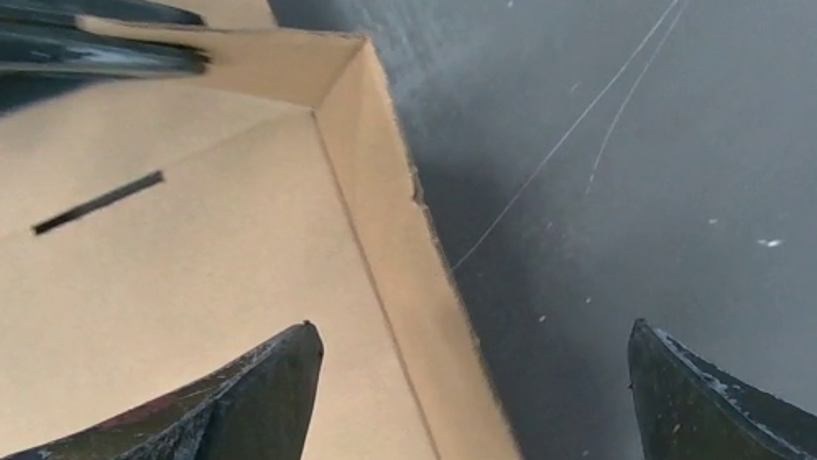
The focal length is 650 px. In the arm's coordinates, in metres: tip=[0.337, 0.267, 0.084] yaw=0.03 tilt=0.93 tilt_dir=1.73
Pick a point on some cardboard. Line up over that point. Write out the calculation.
Cardboard: at (283, 219)
Going straight down, the gripper lands at: (511, 322)
Offset right in the picture ≈ -0.078 m
Offset up in the picture ≈ 0.034 m
Picture right, in the arm's axes = (cos(yaw), sin(yaw)) = (cos(0.03), sin(0.03)) = (1.000, 0.030)
Picture up, in the arm's axes = (-sin(yaw), cos(yaw)) = (-0.030, 1.000)
Move = offset right * picture right + offset up * picture up = -0.078 * (1.000, 0.030) + 0.034 * (-0.030, 1.000) = (-0.079, 0.032) m
New position = tip + move = (0.337, 0.267) + (-0.079, 0.032) = (0.258, 0.299) m
Distance to move = sqrt((-0.079)^2 + 0.032^2) = 0.085 m
Lined up before the move (within 0.02 m)? 0.085 >= 0.02, so no
